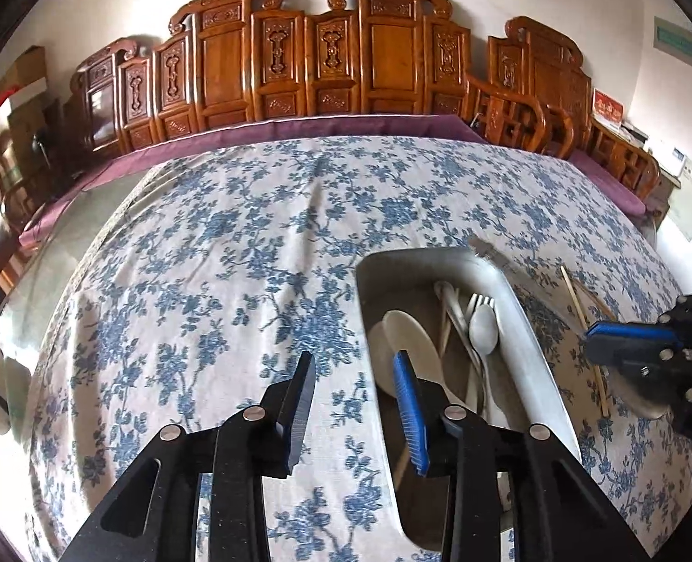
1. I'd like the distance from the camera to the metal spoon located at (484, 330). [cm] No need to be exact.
About 21 centimetres
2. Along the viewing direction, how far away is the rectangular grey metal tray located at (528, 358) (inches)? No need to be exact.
About 7 inches
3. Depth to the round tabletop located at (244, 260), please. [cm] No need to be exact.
About 30 centimetres
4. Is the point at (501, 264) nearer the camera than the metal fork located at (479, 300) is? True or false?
False
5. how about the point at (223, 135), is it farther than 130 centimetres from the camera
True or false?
False
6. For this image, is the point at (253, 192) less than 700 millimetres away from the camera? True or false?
True
